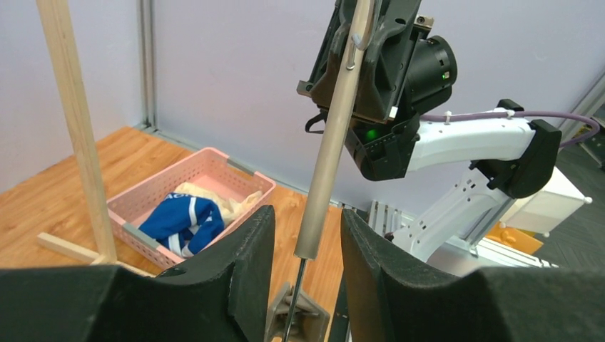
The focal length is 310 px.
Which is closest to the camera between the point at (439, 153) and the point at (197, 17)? the point at (439, 153)
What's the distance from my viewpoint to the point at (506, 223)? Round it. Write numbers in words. one hundred eighty-one centimetres
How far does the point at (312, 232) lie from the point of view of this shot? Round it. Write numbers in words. thirteen centimetres
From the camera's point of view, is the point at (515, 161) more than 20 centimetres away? yes
